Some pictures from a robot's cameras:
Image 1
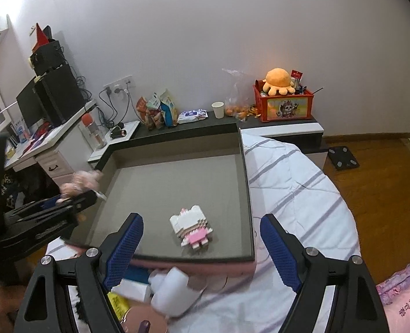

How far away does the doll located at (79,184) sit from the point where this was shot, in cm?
18.9 centimetres

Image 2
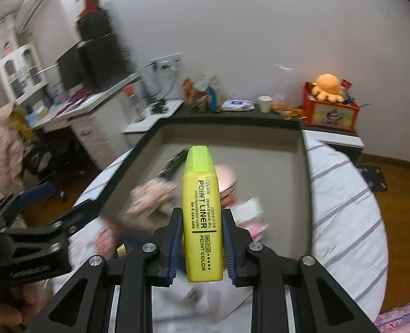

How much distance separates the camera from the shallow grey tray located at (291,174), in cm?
26.4 centimetres

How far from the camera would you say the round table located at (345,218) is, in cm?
18.9 centimetres

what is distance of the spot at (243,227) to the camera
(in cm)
19.6 centimetres

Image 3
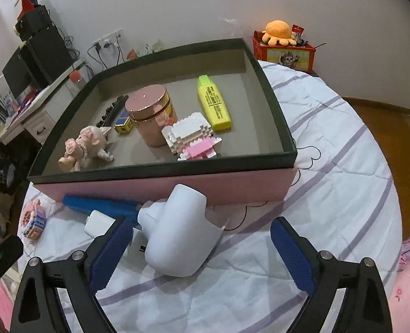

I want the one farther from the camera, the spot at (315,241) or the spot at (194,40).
The spot at (194,40)

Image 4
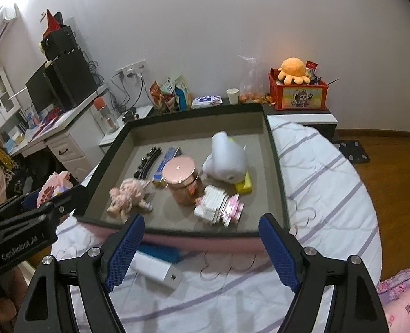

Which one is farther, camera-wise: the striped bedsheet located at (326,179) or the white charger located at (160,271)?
The striped bedsheet

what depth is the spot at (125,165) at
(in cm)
34.0 centimetres

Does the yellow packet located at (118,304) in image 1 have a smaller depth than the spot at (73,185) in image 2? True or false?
True

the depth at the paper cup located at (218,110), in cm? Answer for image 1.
105.6 centimetres

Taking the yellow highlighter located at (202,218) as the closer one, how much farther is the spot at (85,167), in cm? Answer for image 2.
150.9 centimetres

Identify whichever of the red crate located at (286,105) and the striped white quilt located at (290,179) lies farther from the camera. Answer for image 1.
The red crate

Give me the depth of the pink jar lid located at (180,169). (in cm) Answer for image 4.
22.1 centimetres

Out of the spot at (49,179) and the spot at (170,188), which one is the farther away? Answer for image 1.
The spot at (49,179)

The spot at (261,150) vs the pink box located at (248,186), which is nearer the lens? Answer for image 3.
The pink box located at (248,186)

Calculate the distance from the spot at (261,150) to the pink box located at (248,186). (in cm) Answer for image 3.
6.0 centimetres

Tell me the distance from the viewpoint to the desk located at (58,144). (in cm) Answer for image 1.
78.4 centimetres

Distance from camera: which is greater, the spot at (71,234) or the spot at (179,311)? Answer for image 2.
The spot at (179,311)

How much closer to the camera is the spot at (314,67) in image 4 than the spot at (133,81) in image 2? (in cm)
29.9 centimetres

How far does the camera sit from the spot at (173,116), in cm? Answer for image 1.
109.8 centimetres

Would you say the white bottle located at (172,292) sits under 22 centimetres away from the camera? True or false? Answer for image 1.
True

